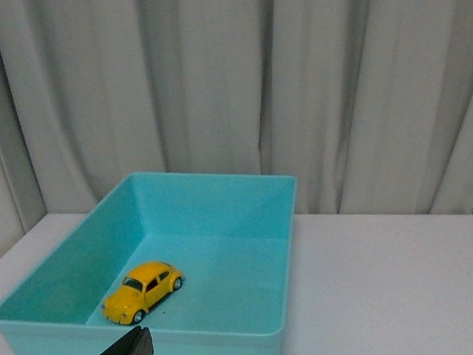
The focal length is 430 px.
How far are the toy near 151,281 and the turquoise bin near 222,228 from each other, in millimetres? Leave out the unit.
168

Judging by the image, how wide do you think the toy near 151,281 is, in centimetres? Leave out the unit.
4.6

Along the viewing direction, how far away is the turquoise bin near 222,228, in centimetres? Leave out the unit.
61.9

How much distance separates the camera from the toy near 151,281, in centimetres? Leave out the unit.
47.5

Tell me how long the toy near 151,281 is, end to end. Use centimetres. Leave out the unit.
8.9

